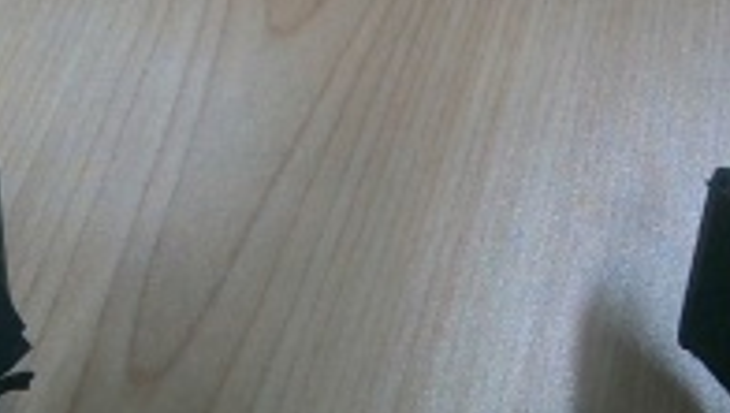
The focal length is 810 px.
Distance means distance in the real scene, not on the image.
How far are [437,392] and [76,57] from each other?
0.077 m

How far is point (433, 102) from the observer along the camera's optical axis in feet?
0.411

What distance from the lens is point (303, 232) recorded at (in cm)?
11.5

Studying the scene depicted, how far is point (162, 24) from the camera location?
0.130m

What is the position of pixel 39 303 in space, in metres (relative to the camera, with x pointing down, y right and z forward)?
(0.014, -0.046, 0.109)

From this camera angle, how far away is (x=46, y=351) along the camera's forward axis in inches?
4.17

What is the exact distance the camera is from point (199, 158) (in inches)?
4.70

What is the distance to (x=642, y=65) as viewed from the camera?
0.425 ft

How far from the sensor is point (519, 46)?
130 mm

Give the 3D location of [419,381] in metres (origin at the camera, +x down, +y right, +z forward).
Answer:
(0.023, 0.007, 0.107)

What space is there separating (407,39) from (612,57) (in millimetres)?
32

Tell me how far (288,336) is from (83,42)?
0.060m

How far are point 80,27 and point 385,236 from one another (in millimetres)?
62

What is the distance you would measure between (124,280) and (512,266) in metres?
0.054

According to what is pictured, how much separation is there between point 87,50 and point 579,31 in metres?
0.079

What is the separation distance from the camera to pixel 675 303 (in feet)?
0.371

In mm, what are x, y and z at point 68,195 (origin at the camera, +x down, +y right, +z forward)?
(-2, -44, 116)

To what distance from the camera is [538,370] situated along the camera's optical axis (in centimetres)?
10.8
